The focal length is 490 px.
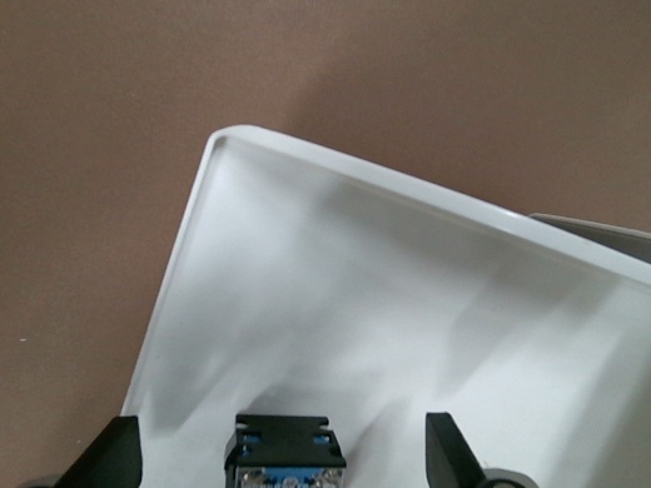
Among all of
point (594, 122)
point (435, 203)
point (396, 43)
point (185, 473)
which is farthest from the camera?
point (594, 122)

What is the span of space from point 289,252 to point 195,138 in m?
0.094

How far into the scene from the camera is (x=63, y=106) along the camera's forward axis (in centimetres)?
20.4

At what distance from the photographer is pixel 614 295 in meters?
0.178

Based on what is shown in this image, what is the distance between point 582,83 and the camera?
249 mm

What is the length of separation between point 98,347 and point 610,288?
221 millimetres

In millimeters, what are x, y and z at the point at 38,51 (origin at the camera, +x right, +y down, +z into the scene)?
(-120, -80, 198)

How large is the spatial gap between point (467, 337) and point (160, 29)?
0.177 metres

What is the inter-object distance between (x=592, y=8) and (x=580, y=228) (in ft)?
0.370

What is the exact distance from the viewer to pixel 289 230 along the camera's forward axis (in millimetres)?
152

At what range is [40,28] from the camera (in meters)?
0.197

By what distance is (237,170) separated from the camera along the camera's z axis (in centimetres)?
14.3

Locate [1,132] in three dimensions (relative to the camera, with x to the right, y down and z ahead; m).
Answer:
(-0.138, -0.048, 0.201)

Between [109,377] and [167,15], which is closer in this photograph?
[167,15]

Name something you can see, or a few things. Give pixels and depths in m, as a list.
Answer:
- button [288,483]: 0.137 m
- white drawer floor [412,295]: 0.166 m

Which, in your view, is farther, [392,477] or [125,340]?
[125,340]

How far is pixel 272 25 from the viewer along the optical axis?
0.703 ft

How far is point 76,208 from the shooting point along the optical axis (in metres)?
0.213
